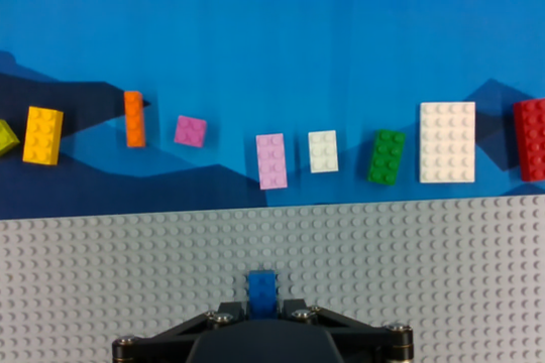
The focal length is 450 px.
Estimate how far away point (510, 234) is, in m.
0.283
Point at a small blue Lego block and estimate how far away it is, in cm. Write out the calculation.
Position in the image: (263, 290)
Opposite edges: (248, 295), (276, 293)
Size in the image = sqrt((276 - 248)^2 + (295 - 293)^2) = 28 px
Physical size: about 1.7 cm
Distance from the camera = focal length * physical size / size in the image = 450 * 1.7 / 28 = 27.3 cm
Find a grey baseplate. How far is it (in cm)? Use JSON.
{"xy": [445, 272], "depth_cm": 28.4}
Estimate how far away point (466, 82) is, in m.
0.281
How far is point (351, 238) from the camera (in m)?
0.283
